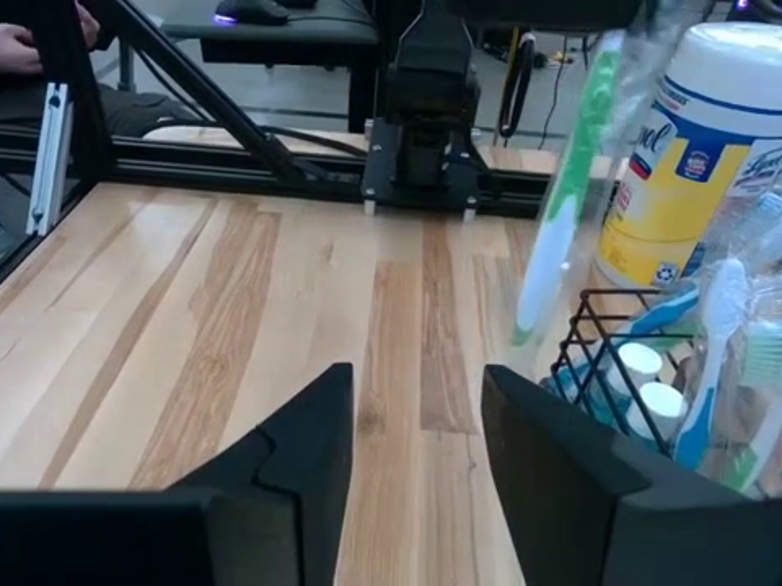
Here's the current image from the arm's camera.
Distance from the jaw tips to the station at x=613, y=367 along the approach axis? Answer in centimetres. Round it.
16 cm
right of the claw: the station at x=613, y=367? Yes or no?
yes
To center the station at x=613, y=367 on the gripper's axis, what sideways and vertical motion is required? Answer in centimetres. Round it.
13 cm right, 8 cm down
